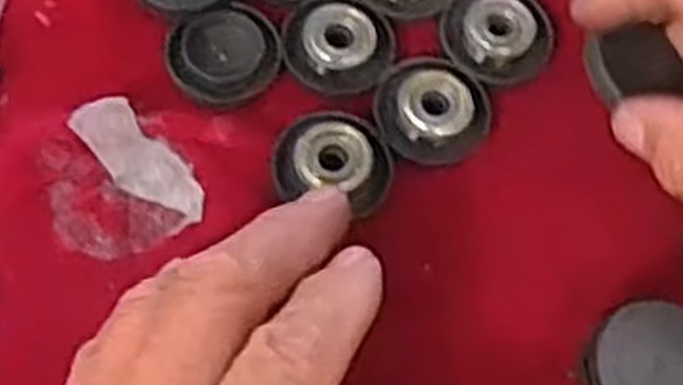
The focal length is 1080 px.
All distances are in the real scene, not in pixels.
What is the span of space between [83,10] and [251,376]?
0.154 meters

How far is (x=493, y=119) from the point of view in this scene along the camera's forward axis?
32.0 cm

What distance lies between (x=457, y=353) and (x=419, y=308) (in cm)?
1.5

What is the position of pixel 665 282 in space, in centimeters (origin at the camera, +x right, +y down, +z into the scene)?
(8.8, 2.4, 30.4)

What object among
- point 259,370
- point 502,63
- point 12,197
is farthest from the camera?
point 502,63

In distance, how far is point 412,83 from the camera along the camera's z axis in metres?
0.314

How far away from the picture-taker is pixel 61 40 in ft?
1.046

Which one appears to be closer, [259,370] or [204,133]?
[259,370]

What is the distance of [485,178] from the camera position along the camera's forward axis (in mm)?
314

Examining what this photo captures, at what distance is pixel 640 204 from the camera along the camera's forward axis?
1.017ft

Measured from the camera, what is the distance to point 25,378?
0.277 metres

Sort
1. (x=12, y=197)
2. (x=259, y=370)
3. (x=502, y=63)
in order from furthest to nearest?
(x=502, y=63) > (x=12, y=197) > (x=259, y=370)

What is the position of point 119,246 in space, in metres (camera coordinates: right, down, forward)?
(-0.061, 0.015, 0.296)

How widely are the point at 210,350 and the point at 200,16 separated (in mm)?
126

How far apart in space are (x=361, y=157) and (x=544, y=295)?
62mm

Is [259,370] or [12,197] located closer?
[259,370]

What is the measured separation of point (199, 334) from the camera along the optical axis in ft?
0.742

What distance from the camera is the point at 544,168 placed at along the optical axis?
31.5 cm

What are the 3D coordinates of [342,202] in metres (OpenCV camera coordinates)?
(0.000, 0.003, 0.274)

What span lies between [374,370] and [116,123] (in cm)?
9.9

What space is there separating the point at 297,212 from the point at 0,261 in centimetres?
8.6

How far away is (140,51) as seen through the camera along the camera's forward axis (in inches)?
12.72
